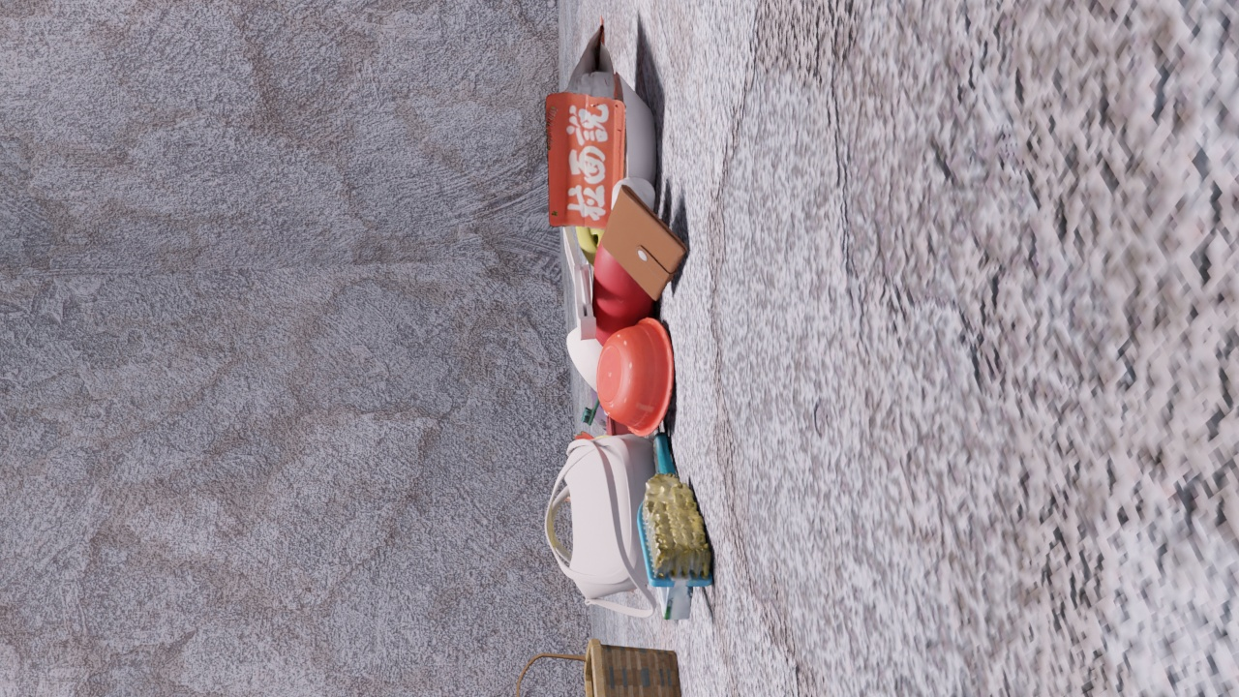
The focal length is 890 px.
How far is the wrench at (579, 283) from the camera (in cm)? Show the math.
Edge pixels: (574, 227), (583, 339)
Actual span across the view ~ 13.7 cm
Span in the image = sqrt((583 - 574)**2 + (339 - 227)**2) = 112 px
Depth = focal length * actual span / span in the image = 890 * 13.7 / 112 = 108.9 cm
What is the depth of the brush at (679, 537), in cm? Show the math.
Edge pixels: (658, 474), (687, 618)
Actual span across the view ~ 13.7 cm
Span in the image = sqrt((687 - 658)**2 + (618 - 474)**2) = 147 px
Depth = focal length * actual span / span in the image = 890 * 13.7 / 147 = 82.9 cm
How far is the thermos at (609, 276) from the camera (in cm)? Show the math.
Edge pixels: (622, 180), (622, 329)
Actual span across the view ~ 16.4 cm
Span in the image = 329 - 180 = 149 px
Depth = focal length * actual span / span in the image = 890 * 16.4 / 149 = 98.0 cm
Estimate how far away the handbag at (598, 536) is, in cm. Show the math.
Edge pixels: (609, 435), (613, 611)
Actual span across the view ~ 21.0 cm
Span in the image = sqrt((613 - 609)**2 + (611 - 435)**2) = 176 px
Depth = focal length * actual span / span in the image = 890 * 21.0 / 176 = 106.2 cm
